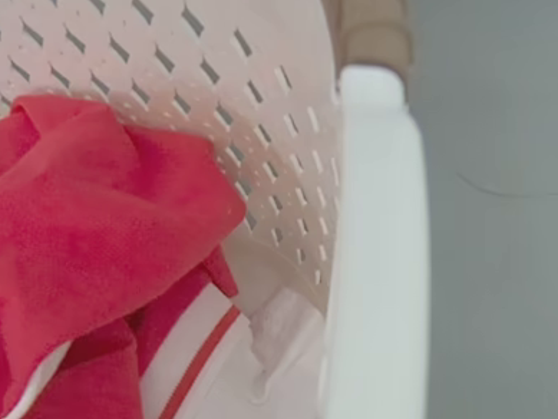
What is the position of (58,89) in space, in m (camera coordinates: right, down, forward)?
(-0.056, -0.030, 0.189)

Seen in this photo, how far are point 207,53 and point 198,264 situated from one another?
0.05m

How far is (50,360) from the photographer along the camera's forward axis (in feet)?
0.49

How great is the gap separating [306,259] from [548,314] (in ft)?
0.31

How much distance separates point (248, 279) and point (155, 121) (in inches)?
2.01

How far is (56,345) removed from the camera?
5.82 inches

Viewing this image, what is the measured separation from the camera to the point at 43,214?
15.7cm

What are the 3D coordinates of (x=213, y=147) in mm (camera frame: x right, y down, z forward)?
(-17, -15, 188)

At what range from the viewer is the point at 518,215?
0.24m

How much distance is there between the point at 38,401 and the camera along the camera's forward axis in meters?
0.15

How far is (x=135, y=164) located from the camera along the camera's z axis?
0.18 meters

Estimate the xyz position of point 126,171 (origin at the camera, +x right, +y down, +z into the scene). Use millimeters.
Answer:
(-36, -9, 177)

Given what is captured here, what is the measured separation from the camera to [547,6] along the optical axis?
0.27 metres

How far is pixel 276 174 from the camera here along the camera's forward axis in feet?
0.59

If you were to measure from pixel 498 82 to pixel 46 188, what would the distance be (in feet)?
0.56

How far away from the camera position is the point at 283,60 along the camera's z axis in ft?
0.47
